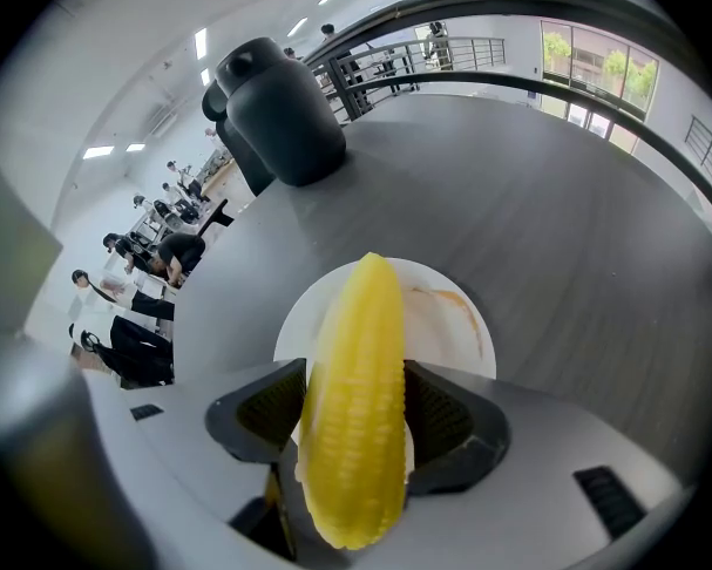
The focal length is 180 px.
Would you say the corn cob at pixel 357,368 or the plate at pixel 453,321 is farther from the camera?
The plate
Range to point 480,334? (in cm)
About 9.7 centimeters
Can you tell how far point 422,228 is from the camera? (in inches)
About 5.9 inches
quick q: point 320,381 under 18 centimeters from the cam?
Yes
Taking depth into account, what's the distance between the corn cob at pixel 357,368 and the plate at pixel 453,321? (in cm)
About 7.4 centimeters
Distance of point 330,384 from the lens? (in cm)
About 7.3 centimeters
